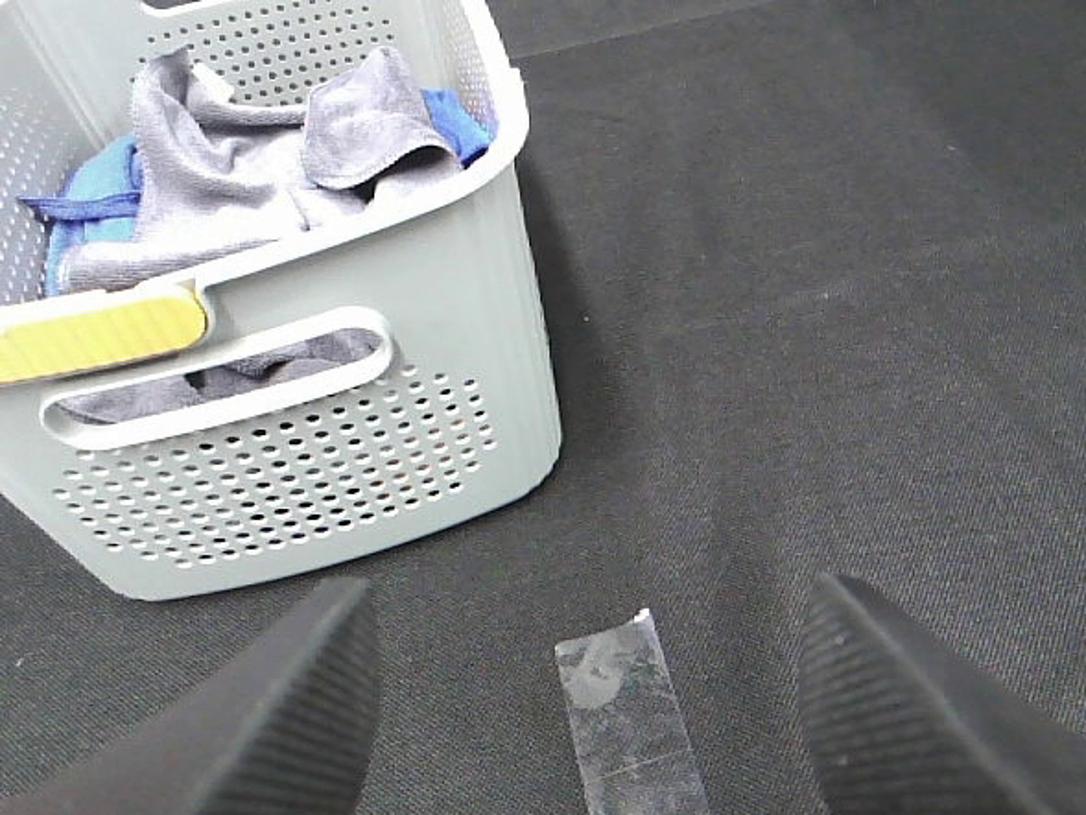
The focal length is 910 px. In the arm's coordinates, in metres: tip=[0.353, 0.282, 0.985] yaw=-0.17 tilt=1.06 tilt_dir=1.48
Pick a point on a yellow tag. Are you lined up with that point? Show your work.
Yellow tag: pixel (94, 338)
Going straight down, the gripper lands: below the image
Gap right in the image ≈ -0.165 m
Gap up in the image ≈ 0.147 m
Image right, in the arm's axes = (cos(yaw), sin(yaw)) = (cos(-0.17), sin(-0.17)) = (0.986, -0.169)
Image up, in the arm's axes = (-sin(yaw), cos(yaw)) = (0.169, 0.986)
Move = gap right · image right + gap up · image up = -0.165 · (0.986, -0.169) + 0.147 · (0.169, 0.986) = (-0.138, 0.173) m
Target = tip + move = (0.353, 0.282) + (-0.138, 0.173) = (0.215, 0.455) m
Length of the move = √((-0.138)² + 0.173²) = 0.221 m
Lined up (within 0.02 m)? 0.221 ≥ 0.02, so no
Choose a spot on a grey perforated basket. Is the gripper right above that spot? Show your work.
Grey perforated basket: pixel (314, 461)
Going straight down, the gripper lands: below the image
Gap right in the image ≈ -0.130 m
Gap up in the image ≈ 0.163 m
Image right, in the arm's axes = (cos(yaw), sin(yaw)) = (cos(-0.17), sin(-0.17)) = (0.986, -0.169)
Image up, in the arm's axes = (-sin(yaw), cos(yaw)) = (0.169, 0.986)
Move = gap right · image right + gap up · image up = -0.130 · (0.986, -0.169) + 0.163 · (0.169, 0.986) = (-0.101, 0.183) m
Target = tip + move = (0.353, 0.282) + (-0.101, 0.183) = (0.252, 0.465) m
Length of the move = √((-0.101)² + 0.183²) = 0.209 m
Lined up (within 0.02 m)? 0.209 ≥ 0.02, so no
